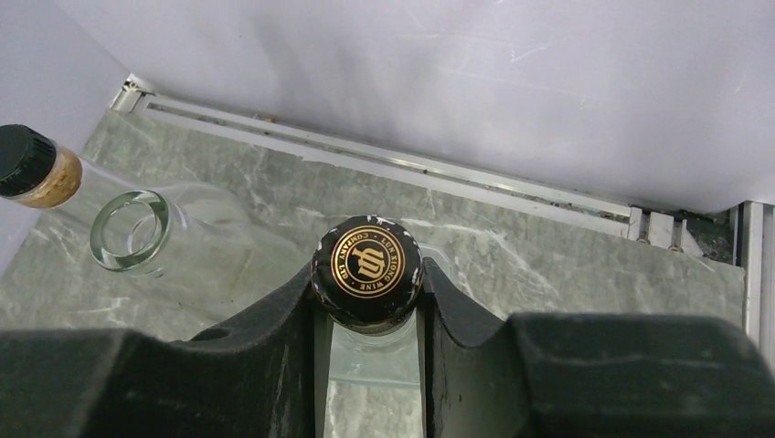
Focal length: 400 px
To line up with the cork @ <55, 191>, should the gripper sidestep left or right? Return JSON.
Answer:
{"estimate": "left"}
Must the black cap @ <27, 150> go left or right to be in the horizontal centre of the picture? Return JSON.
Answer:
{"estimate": "right"}
